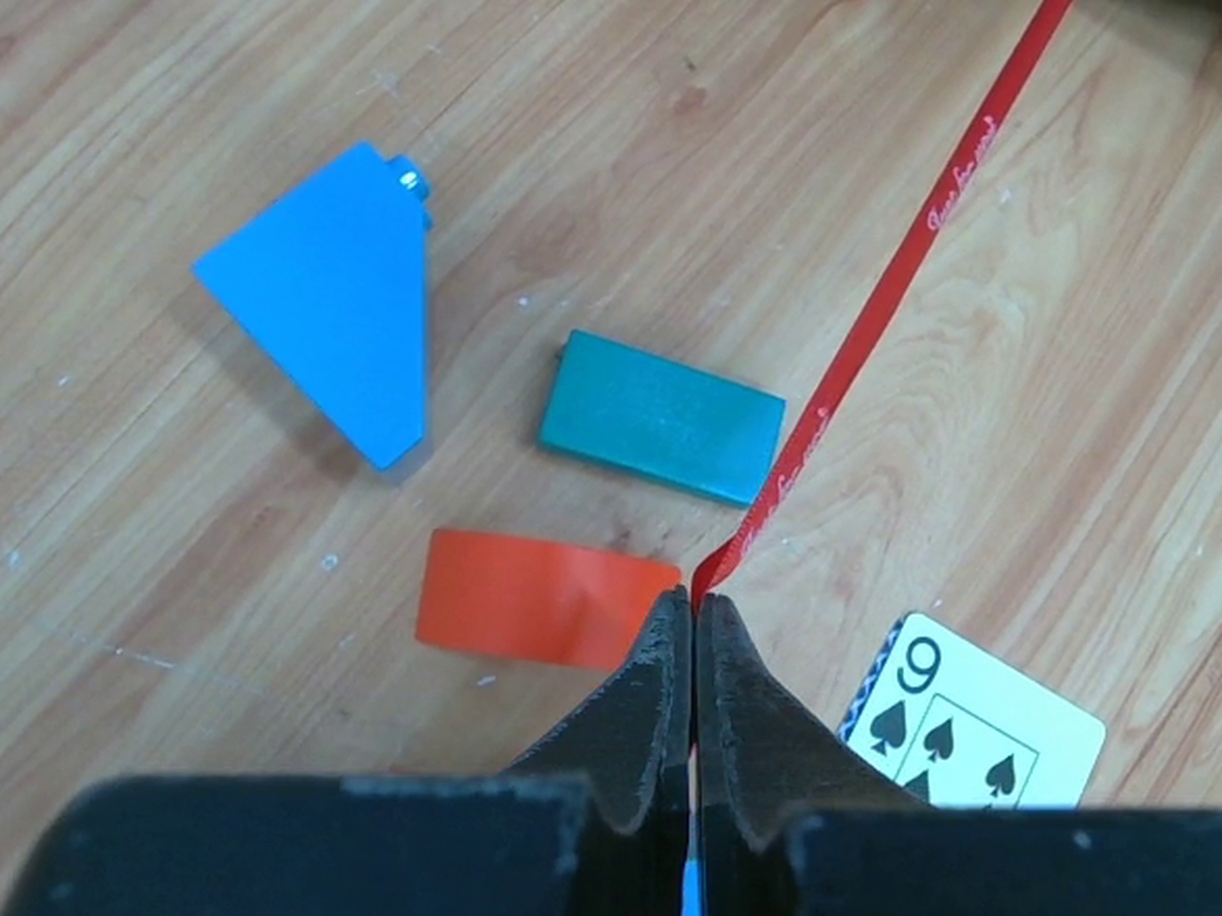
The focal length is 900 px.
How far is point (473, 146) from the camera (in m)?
0.20
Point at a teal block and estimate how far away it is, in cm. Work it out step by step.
Pixel: (648, 417)
Endpoints: (554, 386), (773, 453)
Span in pixels = sqrt((773 - 554)**2 + (453 - 386)**2) = 229 px
Actual span ~ 4.9 cm
Distance = focal length * actual span / span in pixels = 900 * 4.9 / 229 = 19.3 cm
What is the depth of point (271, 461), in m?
0.18
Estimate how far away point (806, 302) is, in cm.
21.6
